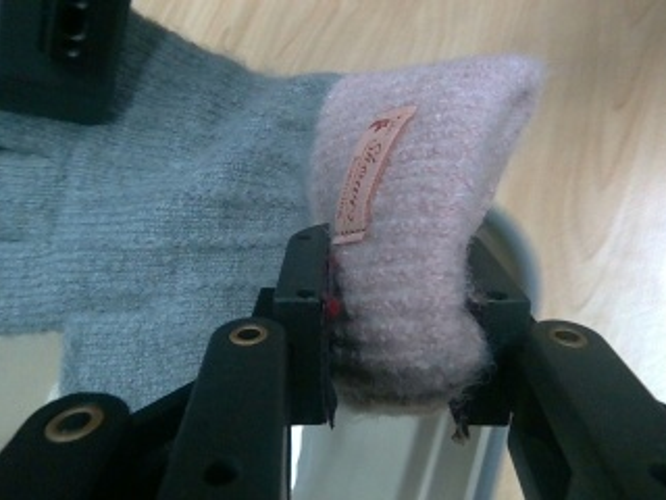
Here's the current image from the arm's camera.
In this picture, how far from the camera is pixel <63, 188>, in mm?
Close to 132 millimeters.
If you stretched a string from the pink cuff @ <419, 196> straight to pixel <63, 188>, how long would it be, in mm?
Around 106 millimeters, point to point.
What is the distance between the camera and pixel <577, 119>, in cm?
25.0 centimeters or so.
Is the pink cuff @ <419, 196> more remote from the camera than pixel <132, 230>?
no
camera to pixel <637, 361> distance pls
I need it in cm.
Estimated at 20.2 centimeters.
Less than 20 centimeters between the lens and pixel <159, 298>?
yes
